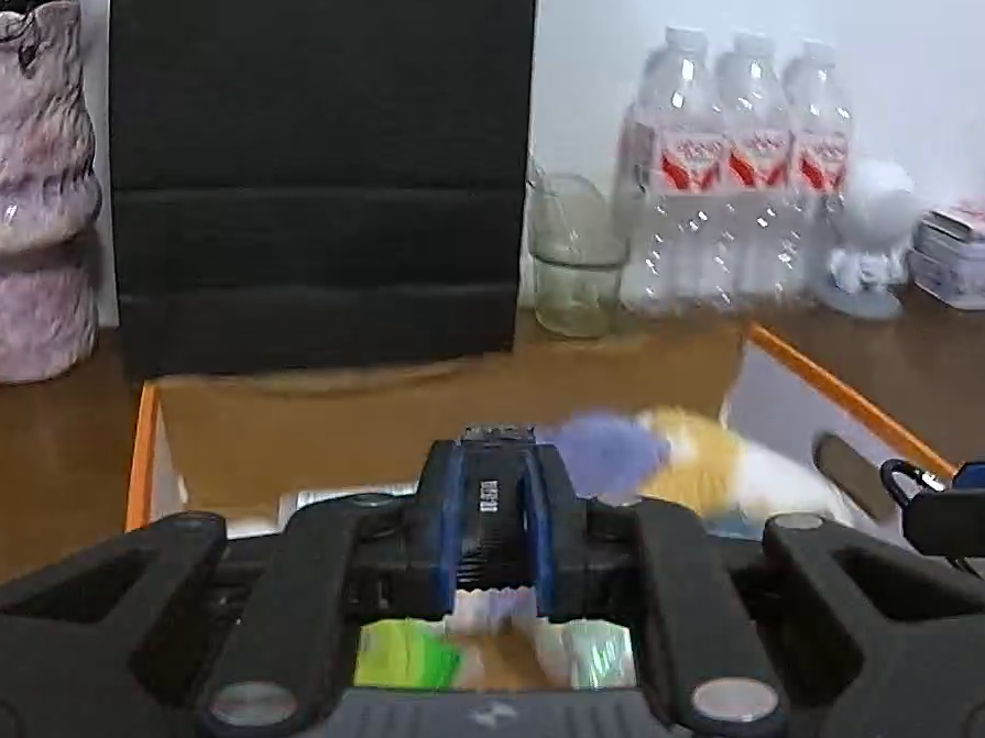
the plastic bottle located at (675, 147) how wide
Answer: Width-wise, the plastic bottle located at (675, 147) comes in at 3.1 in.
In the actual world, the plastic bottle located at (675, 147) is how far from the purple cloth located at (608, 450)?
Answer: The distance from the plastic bottle located at (675, 147) to the purple cloth located at (608, 450) is 13.0 in.
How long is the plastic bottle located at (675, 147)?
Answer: Tip to tip, the plastic bottle located at (675, 147) measures about 9.0 in.
